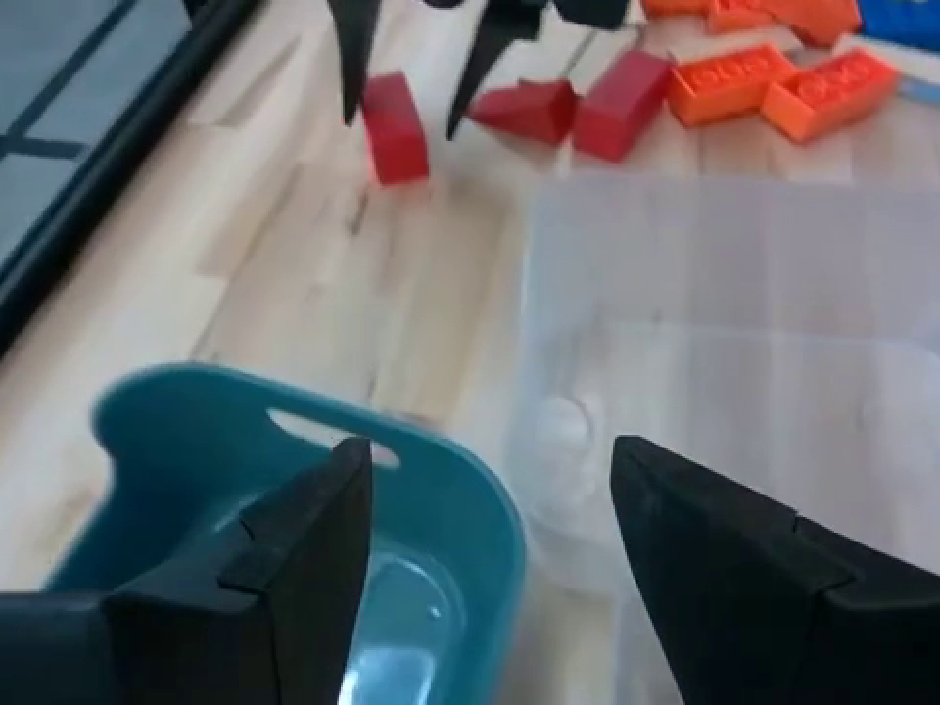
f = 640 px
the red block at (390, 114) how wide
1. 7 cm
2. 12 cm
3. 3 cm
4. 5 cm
3
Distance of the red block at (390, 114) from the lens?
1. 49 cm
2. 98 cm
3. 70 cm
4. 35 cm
4
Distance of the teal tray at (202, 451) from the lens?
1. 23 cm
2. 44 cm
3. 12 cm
1
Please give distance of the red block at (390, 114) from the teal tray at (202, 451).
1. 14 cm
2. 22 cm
2
